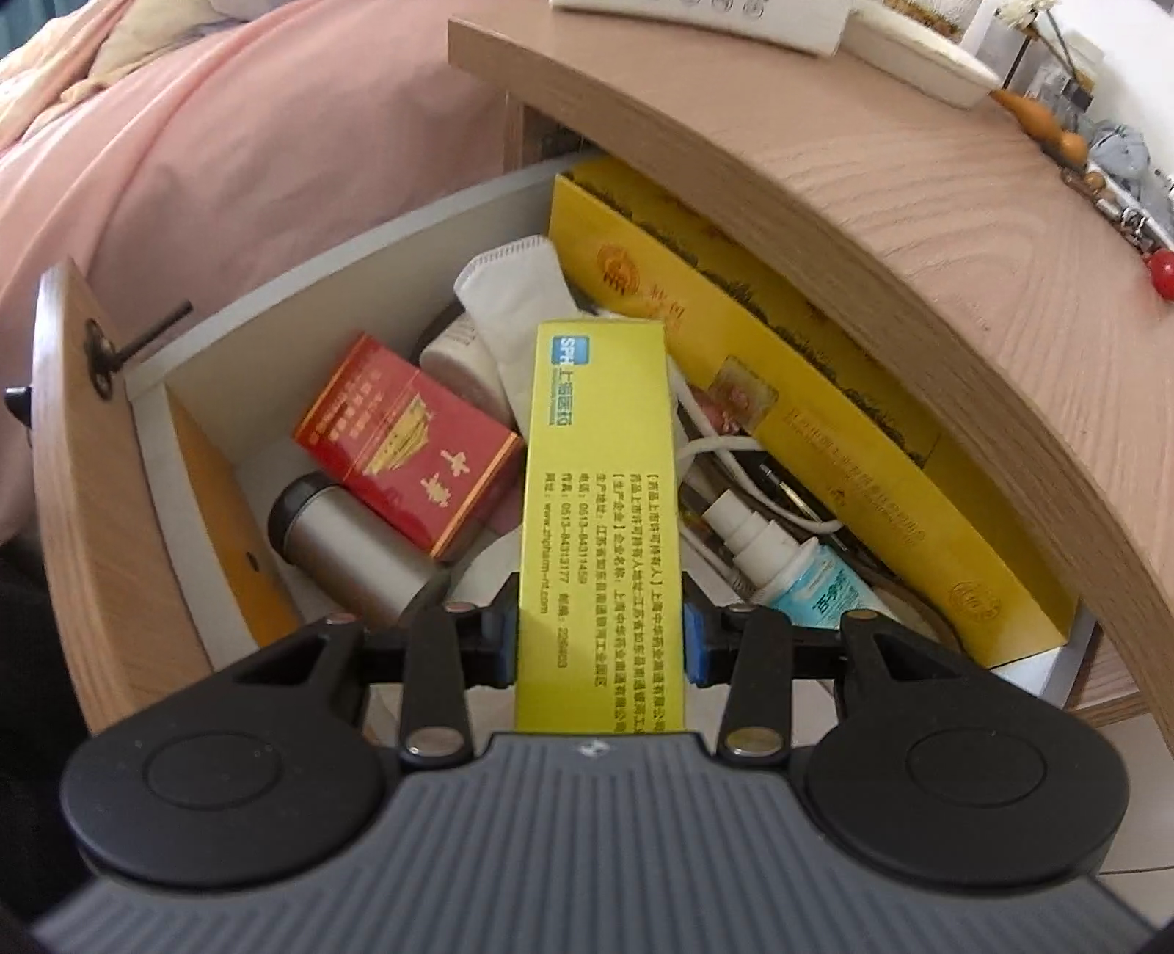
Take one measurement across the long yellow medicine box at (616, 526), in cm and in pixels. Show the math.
Real size ≈ 3.6 cm
Endpoints: (522, 526), (679, 526)
Size in pixels = 679 − 522 = 157 px
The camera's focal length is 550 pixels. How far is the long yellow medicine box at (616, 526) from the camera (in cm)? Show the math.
Depth = focal length × real size ÷ size in pixels = 550 × 3.6 ÷ 157 = 12.6 cm
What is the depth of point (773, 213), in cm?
13.4
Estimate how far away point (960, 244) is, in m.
0.132
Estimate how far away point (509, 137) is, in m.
0.239
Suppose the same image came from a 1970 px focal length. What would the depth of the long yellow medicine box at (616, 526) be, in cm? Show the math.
Depth = focal length × real size ÷ size in pixels = 1970 × 3.6 ÷ 157 = 45.2 cm
